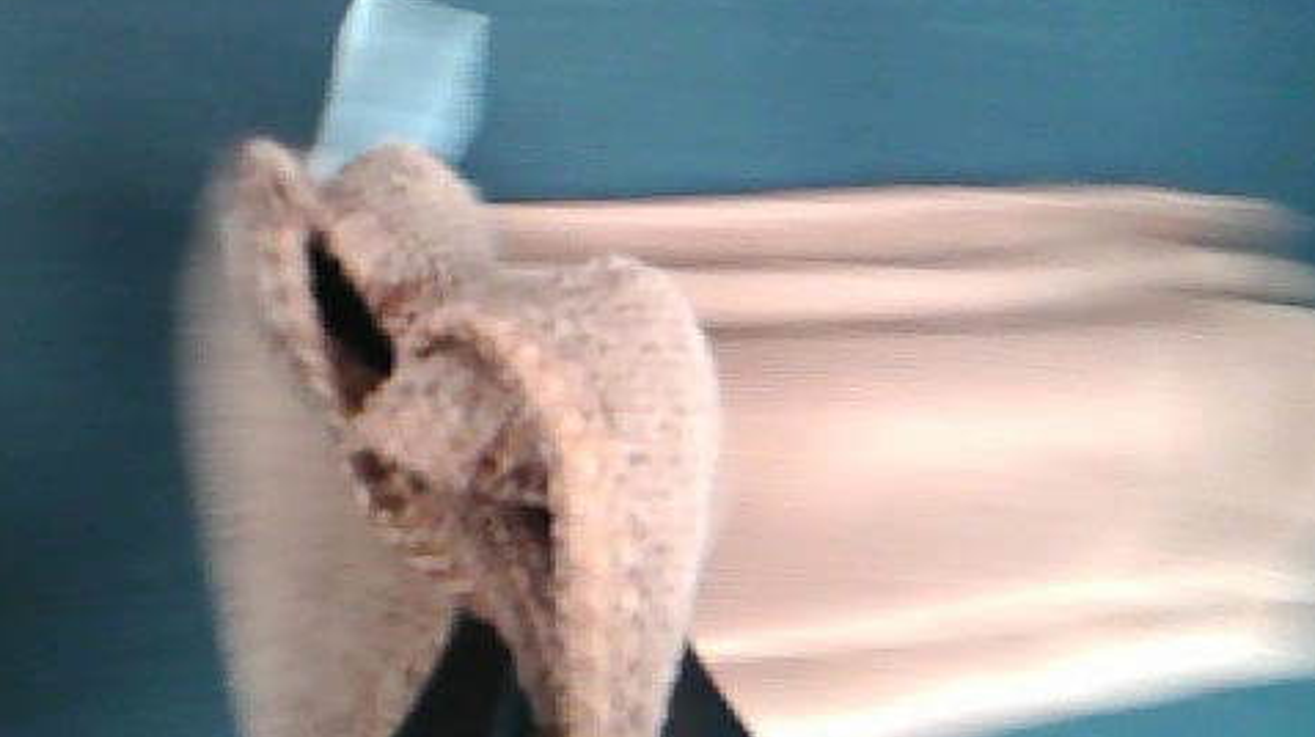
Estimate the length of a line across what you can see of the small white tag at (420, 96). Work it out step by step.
Physical size ≈ 2.8 cm
Endpoints: (327, 77), (480, 109)
Apparent size = √((480 - 327)² + (109 - 77)²) = 156 px
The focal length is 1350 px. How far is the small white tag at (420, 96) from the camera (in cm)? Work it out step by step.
Distance = focal length · physical size / apparent size = 1350 · 2.8 / 156 = 24.2 cm
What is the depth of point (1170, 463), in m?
0.301
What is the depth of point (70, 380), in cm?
22.3
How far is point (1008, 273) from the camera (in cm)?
29.1
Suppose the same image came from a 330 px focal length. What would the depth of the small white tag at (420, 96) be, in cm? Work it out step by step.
Distance = focal length · physical size / apparent size = 330 · 2.8 / 156 = 5.9 cm
